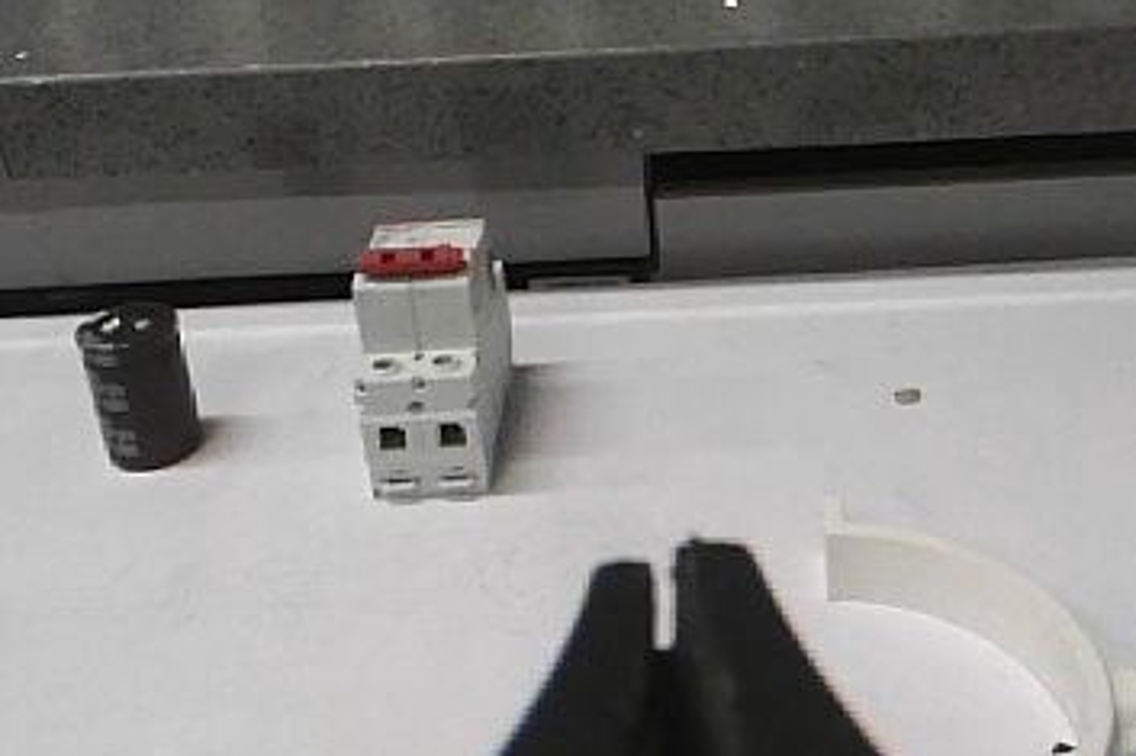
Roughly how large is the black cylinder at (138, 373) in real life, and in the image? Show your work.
Actual size ≈ 5.2 cm
Endpoints: (120, 305), (163, 464)
Size in the image = √((163 − 120)² + (464 − 305)²) = 165 px
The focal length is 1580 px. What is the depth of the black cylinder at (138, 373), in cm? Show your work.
Depth = focal length × actual size / size in the image = 1580 × 5.2 / 165 = 49.8 cm
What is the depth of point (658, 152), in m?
0.565
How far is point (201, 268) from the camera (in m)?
0.605
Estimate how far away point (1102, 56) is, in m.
0.539
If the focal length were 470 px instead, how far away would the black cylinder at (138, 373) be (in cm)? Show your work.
Depth = focal length × actual size / size in the image = 470 × 5.2 / 165 = 14.8 cm
